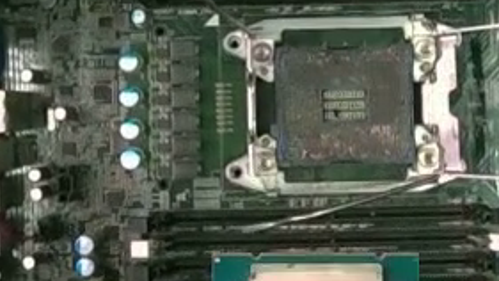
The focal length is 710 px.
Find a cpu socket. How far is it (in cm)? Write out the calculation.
Pixel: (350, 112)
Opposite edges: (247, 108), (450, 102)
Span in pixels = sqrt((450 - 247)**2 + (108 - 102)**2) = 203 px
Physical span ~ 8.5 cm
Distance from the camera = focal length * physical span / span in pixels = 710 * 8.5 / 203 = 29.7 cm
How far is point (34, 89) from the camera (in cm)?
30.7
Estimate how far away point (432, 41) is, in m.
0.30
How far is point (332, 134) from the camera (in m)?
0.30
